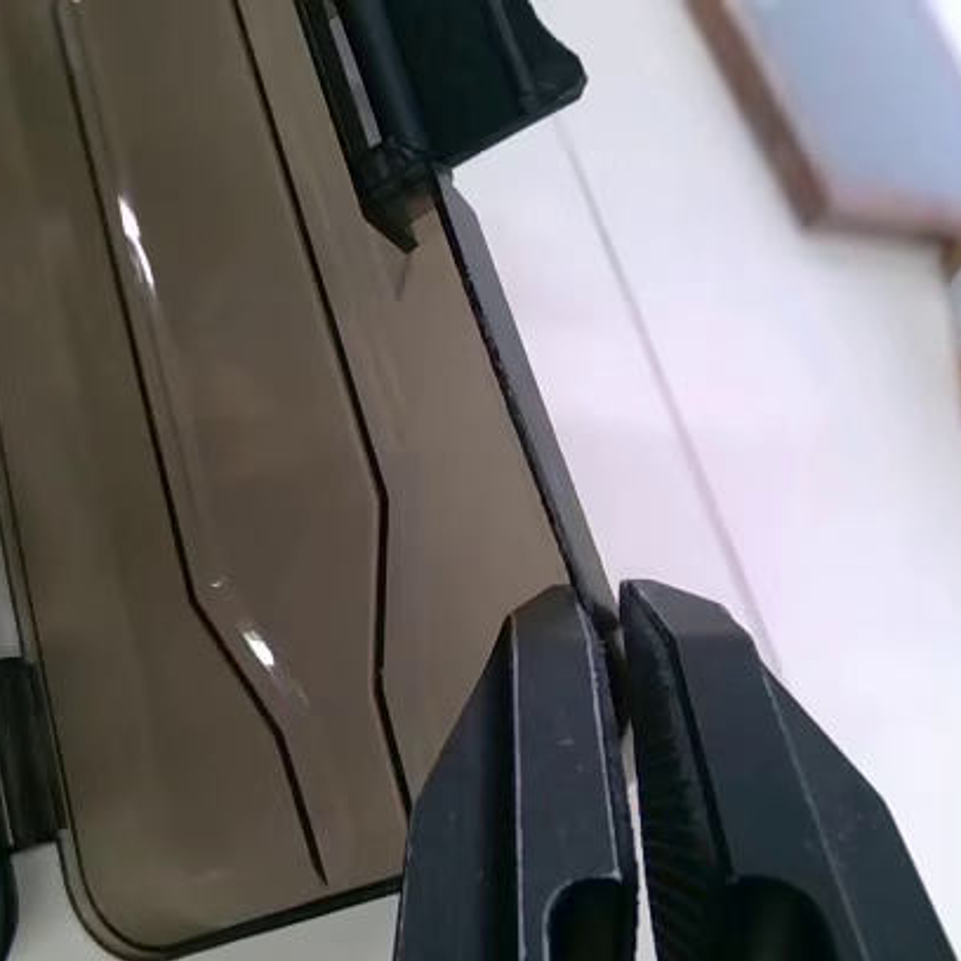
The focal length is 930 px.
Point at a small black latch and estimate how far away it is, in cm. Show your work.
Pixel: (17, 728)
Endpoints: (2, 659), (41, 841)
Size in pixels = √((41 - 2)² + (841 - 659)²) = 186 px
Real size ≈ 2.9 cm
Depth = focal length · real size / size in pixels = 930 · 2.9 / 186 = 14.5 cm
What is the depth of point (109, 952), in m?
0.131
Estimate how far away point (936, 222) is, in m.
0.435
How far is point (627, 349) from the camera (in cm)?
27.3
